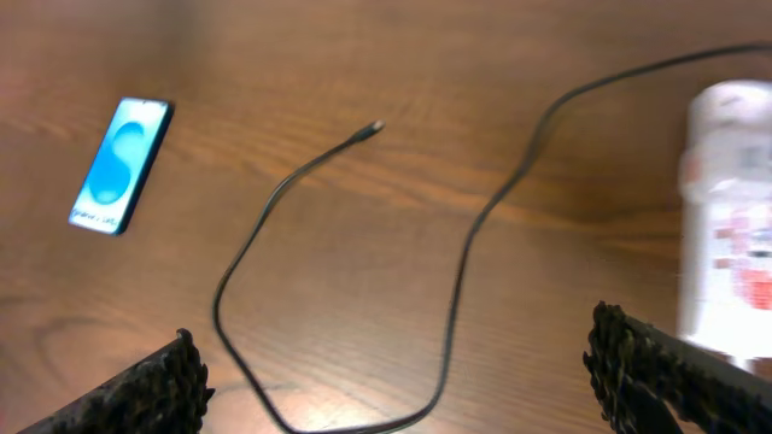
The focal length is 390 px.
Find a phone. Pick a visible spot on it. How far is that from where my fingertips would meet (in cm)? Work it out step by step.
Where the fingertips would meet: pixel (381, 358), depth ≈ 9.5 cm
Phone: pixel (105, 203), depth ≈ 42.2 cm
Ahead = object depth − fingertip depth = 42.2 − 9.5 = 32.7 cm
Right of the fingertips ≈ -30.0 cm
Down from the fingertips ≈ -4.8 cm
Straight-line distance = √(ahead² + right² + down²) = √(32.7² + (-30.0)² + (-4.8)²) = 44.6 cm
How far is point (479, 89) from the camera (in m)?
0.38
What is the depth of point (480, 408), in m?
0.30
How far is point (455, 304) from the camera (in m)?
0.33
